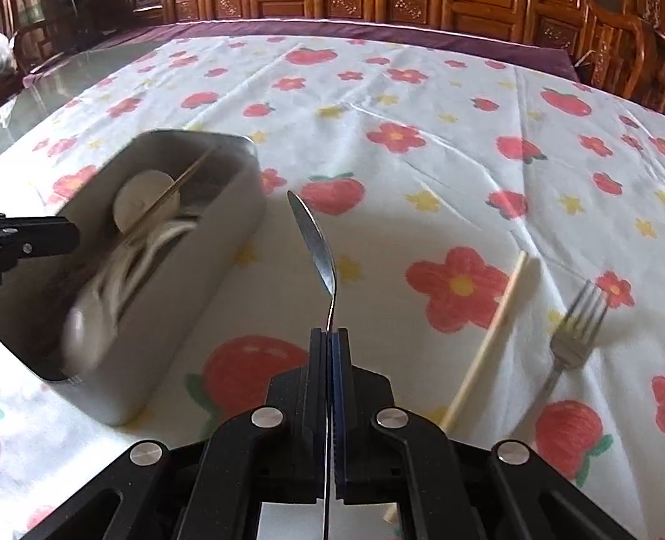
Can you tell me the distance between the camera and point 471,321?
220mm

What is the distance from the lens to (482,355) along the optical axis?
0.666 feet

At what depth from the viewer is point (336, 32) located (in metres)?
0.961

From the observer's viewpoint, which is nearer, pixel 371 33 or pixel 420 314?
pixel 420 314

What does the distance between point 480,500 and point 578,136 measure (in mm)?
443

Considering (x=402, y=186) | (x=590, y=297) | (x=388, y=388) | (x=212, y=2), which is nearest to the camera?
(x=388, y=388)

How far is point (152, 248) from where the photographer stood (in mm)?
237

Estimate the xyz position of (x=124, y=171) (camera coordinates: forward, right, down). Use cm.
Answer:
(27.5, -17.0, -7.8)

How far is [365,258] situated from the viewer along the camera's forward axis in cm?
25.5

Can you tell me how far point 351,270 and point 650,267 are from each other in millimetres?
247

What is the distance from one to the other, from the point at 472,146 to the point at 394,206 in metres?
0.125

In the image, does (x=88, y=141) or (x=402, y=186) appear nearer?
(x=402, y=186)

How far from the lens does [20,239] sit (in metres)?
0.153

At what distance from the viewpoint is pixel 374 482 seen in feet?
0.225

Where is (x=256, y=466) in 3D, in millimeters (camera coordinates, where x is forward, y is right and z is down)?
(70, -15, 40)

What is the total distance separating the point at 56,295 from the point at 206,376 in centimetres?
14.2

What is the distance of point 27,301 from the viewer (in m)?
0.206

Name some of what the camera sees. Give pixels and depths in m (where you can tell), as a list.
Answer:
- metal fork (575, 332): 0.206 m
- metal spoon (315, 238)
